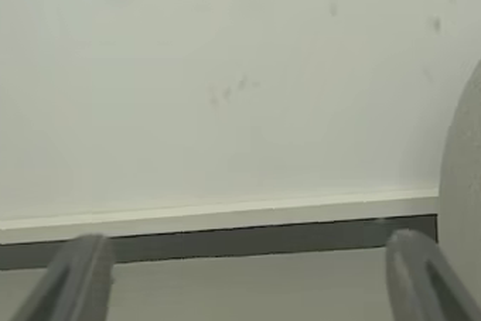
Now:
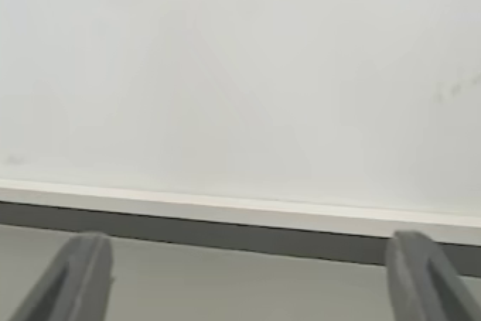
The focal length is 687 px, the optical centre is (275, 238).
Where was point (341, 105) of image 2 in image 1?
[131, 118]
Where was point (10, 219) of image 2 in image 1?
out of view
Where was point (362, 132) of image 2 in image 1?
[154, 140]
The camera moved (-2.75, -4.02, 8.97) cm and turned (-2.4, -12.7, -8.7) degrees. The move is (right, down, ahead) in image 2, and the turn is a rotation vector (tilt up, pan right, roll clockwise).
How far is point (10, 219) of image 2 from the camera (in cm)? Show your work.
Same point in image 1: out of view, so can't triangulate
Depth ≈ 83.5 cm
